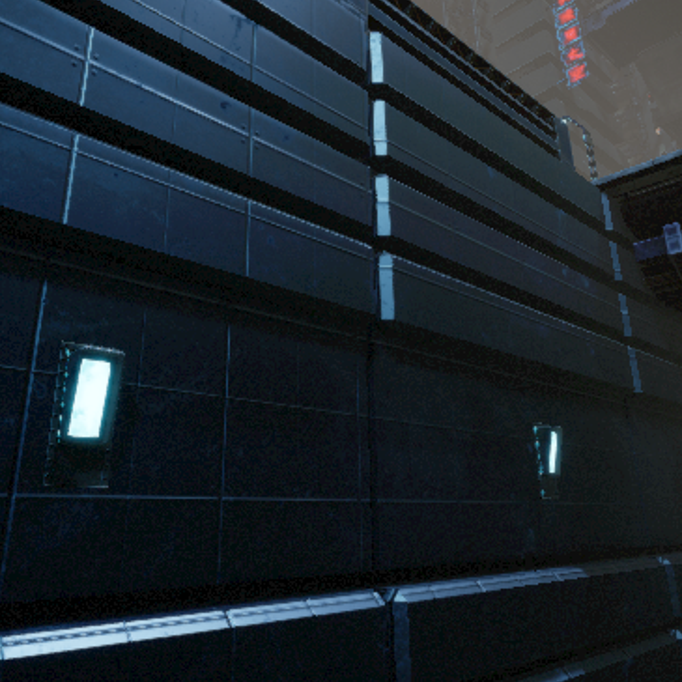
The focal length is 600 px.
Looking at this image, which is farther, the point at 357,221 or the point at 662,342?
the point at 662,342

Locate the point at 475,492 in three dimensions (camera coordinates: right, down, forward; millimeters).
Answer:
(1391, 1596, 6816)

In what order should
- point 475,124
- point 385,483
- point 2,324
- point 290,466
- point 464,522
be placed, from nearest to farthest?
point 2,324 → point 290,466 → point 385,483 → point 464,522 → point 475,124

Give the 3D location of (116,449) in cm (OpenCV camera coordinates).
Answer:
(-153, 72, 394)

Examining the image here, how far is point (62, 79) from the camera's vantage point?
3.84 m

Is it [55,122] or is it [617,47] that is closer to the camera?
[55,122]

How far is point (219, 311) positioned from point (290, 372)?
2.83 feet

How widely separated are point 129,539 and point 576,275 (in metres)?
7.65

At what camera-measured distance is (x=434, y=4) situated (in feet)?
173

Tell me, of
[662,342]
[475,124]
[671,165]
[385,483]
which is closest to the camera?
[385,483]

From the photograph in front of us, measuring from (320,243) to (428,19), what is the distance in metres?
5.08

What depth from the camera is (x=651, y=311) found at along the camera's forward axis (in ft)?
37.2

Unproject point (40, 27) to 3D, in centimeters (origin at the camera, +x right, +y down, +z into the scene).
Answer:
(-210, -218, 377)

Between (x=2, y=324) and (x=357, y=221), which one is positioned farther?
(x=357, y=221)

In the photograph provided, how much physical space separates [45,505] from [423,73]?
641cm

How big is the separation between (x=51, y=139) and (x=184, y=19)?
1.80 metres

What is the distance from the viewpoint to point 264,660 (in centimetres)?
427

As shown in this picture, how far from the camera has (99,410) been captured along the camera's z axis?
3.79 meters

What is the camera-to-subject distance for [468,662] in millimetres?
5852

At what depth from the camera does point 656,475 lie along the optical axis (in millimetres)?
10485

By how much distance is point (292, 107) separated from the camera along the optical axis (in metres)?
5.54

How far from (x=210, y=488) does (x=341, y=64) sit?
4580mm

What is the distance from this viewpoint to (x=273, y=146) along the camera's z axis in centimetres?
523
